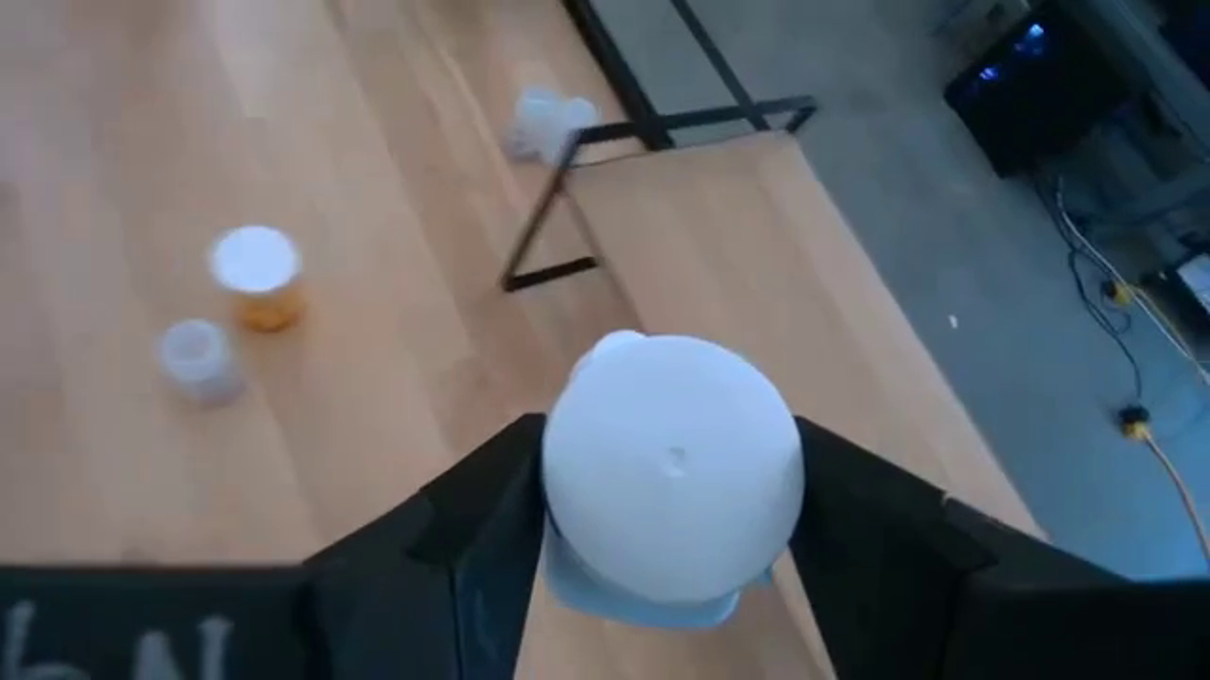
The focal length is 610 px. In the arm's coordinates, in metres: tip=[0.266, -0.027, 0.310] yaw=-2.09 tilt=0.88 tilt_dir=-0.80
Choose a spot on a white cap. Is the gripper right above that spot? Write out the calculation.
White cap: pixel (670, 441)
Spot straight below the gripper: (661, 438)
Error right in the image: about -0.006 m
Error up in the image: about -0.007 m
Image right, in the arm's axes = (cos(yaw), sin(yaw)) = (cos(-2.09), sin(-2.09)) = (-0.496, -0.868)
Image up, in the arm's axes = (-sin(yaw), cos(yaw)) = (0.868, -0.496)
Move = error right * image right + error up * image up = -0.006 * (-0.496, -0.868) + (-0.007) * (0.868, -0.496) = (-0.003, 0.009) m
Goal = tip + move = (0.266, -0.027) + (-0.003, 0.009) = (0.263, -0.018) m
Distance to move = sqrt((-0.003)^2 + 0.009^2) = 0.009 m
Lined up (within 0.02 m)? 0.009 < 0.02, so yes
